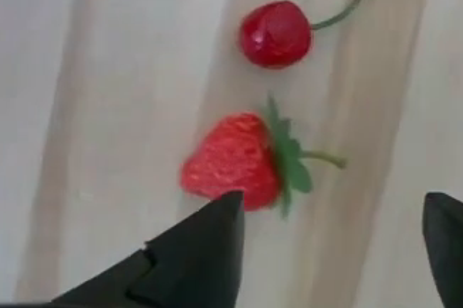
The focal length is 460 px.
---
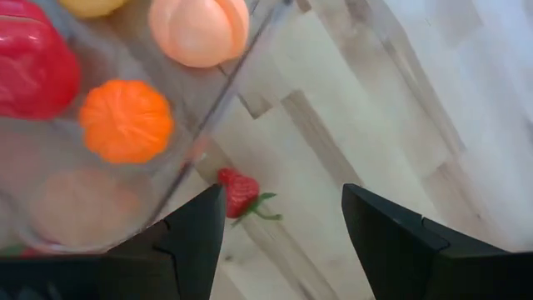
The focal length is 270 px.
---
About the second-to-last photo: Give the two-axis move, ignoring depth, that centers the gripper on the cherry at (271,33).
Shift 1.7 centimetres to the left and 3.5 centimetres up.

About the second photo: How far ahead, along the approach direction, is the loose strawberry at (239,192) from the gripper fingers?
Around 6.4 centimetres to go.

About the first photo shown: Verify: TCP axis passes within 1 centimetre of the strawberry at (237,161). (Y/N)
N

